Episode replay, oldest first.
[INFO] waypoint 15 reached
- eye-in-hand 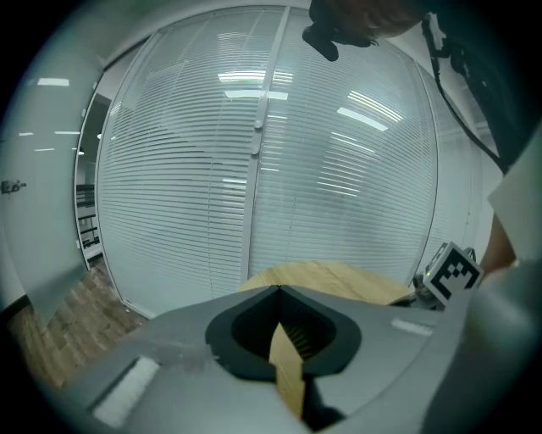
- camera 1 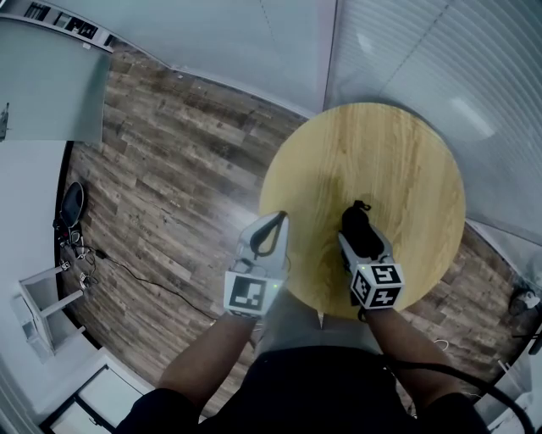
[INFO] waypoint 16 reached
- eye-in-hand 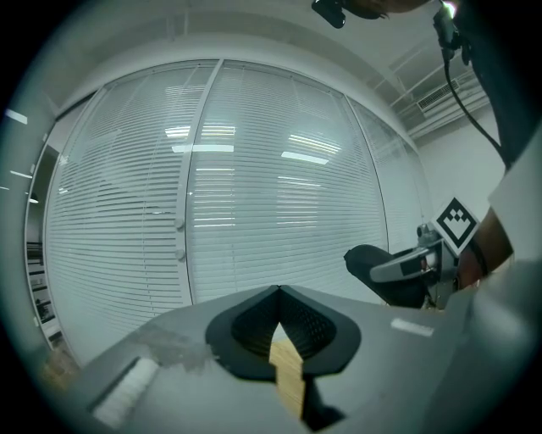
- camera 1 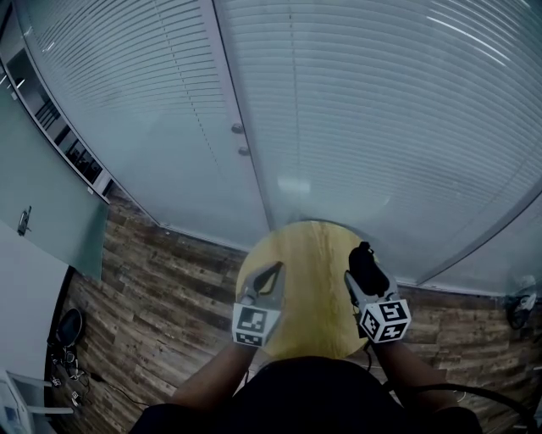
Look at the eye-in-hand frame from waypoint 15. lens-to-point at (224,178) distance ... 42 cm
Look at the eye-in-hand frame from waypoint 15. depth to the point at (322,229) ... 47 cm
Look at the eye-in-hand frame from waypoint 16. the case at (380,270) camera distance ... 17 cm
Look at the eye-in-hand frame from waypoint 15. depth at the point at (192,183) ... 42 cm
